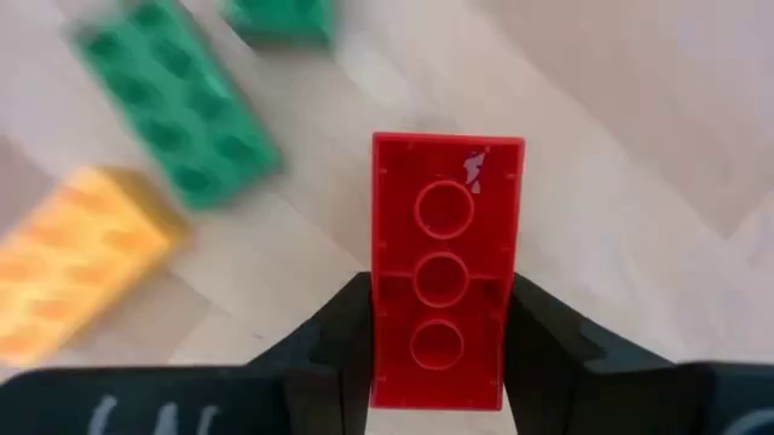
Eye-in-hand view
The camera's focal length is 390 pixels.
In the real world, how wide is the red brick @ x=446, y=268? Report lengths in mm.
Around 31mm, I'd say.
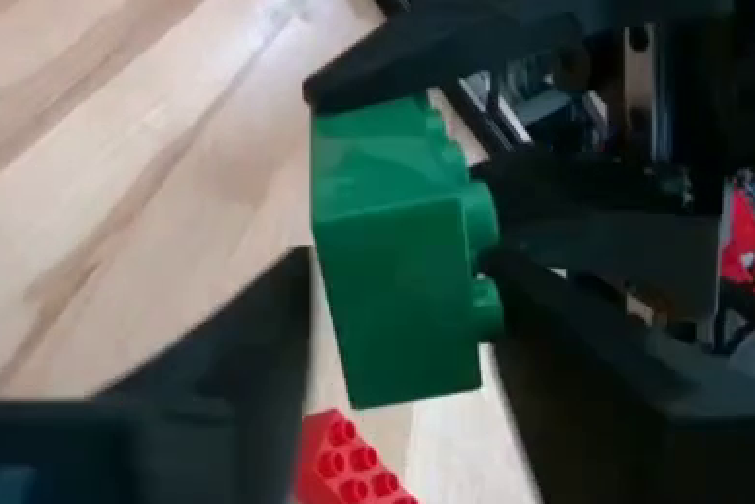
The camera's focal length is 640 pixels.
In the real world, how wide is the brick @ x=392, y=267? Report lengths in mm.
Around 27mm, I'd say.
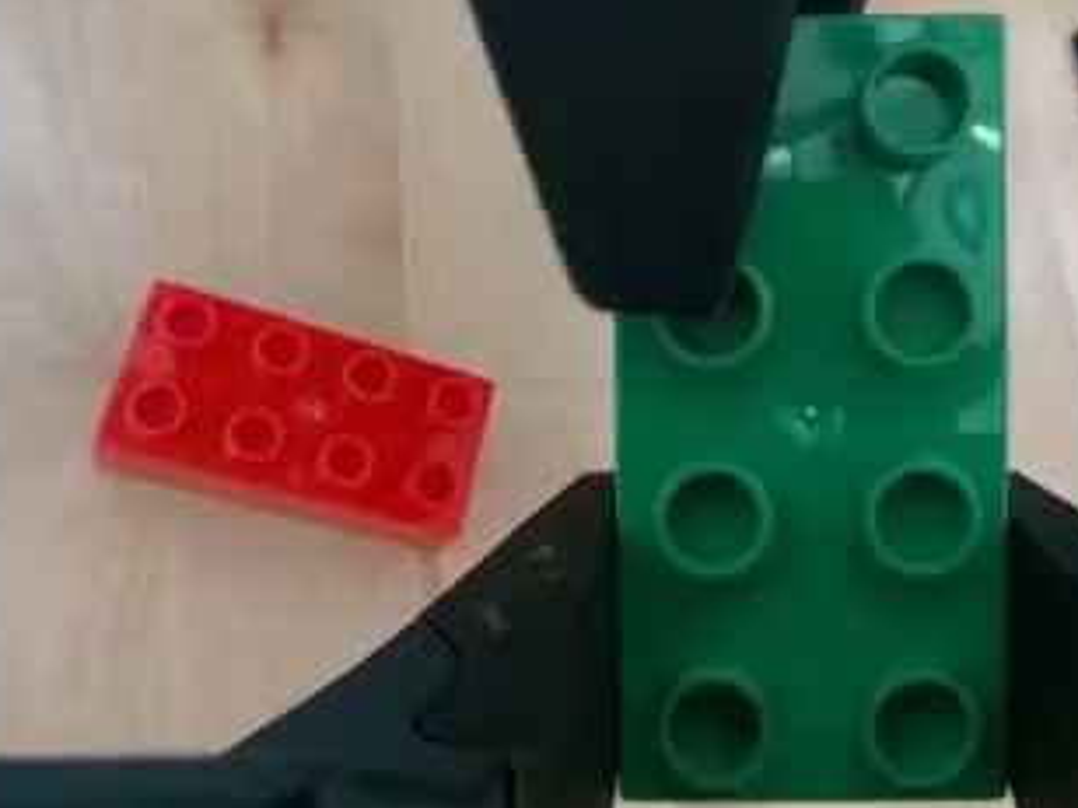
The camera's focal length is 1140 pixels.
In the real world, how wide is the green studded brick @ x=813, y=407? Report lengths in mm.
Around 31mm, I'd say.
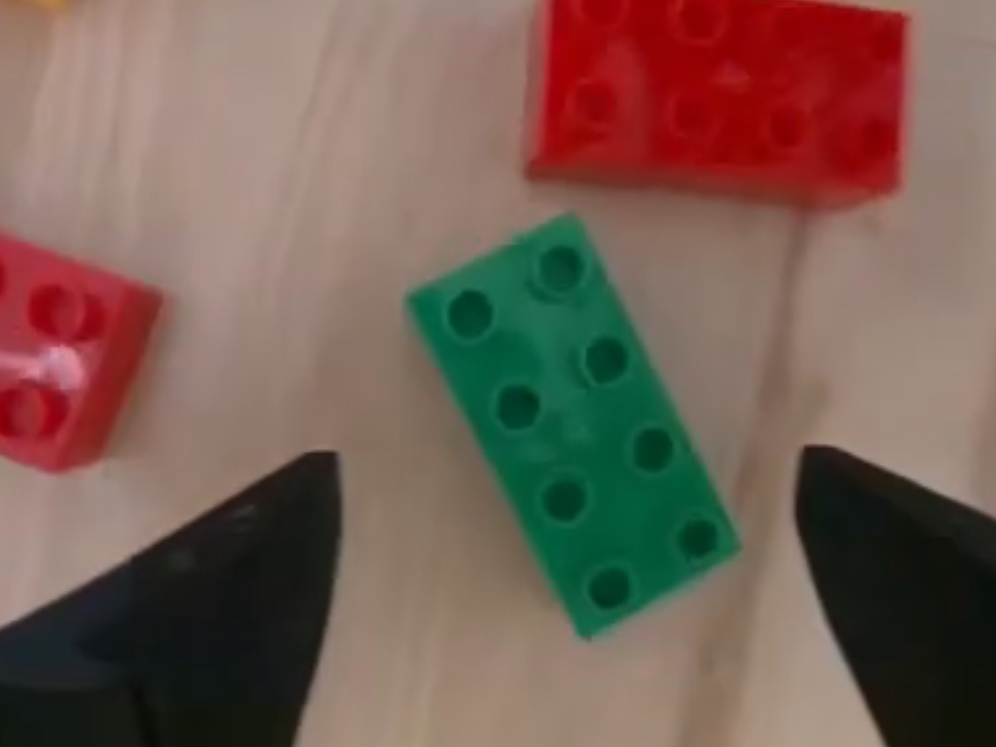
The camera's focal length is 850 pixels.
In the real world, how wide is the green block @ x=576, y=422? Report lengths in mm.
Around 31mm, I'd say.
